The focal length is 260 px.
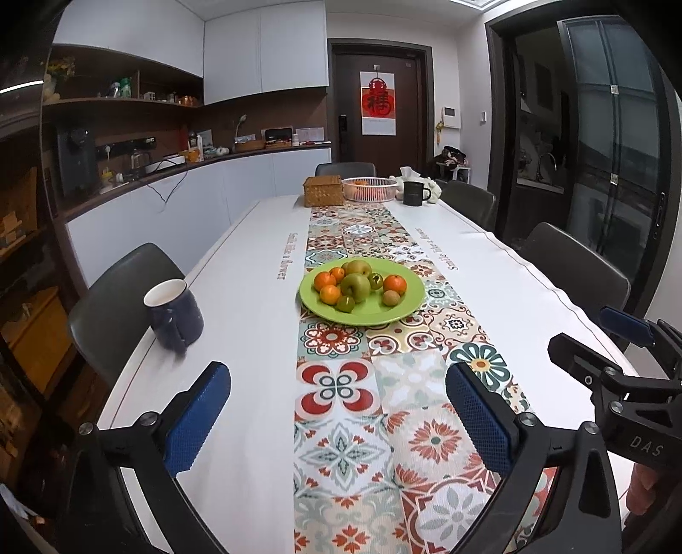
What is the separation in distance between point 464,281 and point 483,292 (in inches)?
1.88

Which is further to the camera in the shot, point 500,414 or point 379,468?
point 379,468

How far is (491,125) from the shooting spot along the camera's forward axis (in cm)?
150.7

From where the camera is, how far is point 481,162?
178.1 cm

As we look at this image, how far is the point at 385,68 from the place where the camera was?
1.819m

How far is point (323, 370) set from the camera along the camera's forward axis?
0.327 metres

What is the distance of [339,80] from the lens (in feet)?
6.194

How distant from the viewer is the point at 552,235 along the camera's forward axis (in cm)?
52.0

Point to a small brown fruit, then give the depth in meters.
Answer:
[390, 297], 0.420 meters

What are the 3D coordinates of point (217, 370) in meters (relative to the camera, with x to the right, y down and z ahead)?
(-0.051, 0.034, 0.099)

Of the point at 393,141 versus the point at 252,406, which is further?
the point at 393,141

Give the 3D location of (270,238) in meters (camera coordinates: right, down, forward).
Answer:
(-0.198, -0.150, 0.741)

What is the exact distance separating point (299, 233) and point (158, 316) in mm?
515

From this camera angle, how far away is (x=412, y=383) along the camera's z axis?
0.302m

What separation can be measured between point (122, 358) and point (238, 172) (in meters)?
1.914

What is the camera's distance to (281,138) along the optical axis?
1925 mm

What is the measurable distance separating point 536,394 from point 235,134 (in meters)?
2.555

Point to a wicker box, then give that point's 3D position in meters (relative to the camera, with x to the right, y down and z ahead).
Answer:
(323, 192), at (-0.058, -0.390, 0.998)

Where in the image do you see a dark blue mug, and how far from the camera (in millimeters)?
(173, 313), 326 millimeters

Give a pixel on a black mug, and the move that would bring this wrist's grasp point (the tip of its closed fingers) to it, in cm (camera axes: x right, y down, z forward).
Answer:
(415, 194), offset (31.6, -42.6, 86.3)

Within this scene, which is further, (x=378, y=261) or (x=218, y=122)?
(x=218, y=122)
